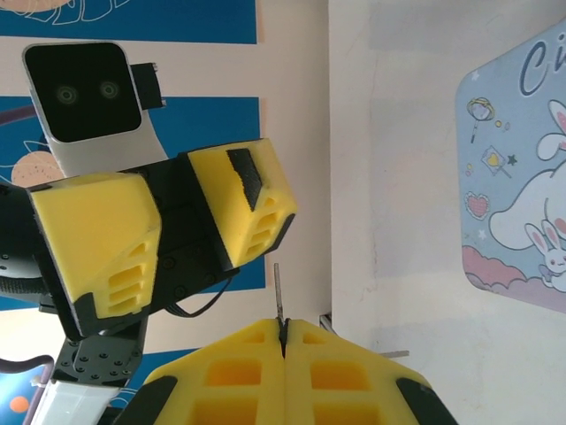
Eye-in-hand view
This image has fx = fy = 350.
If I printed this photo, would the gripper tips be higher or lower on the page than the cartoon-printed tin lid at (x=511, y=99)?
lower
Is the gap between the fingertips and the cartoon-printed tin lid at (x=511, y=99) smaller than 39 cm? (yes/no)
yes
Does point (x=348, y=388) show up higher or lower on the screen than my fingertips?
lower
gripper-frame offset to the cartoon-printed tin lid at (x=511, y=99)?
right 11.5 cm, then up 4.6 cm, then forward 11.4 cm
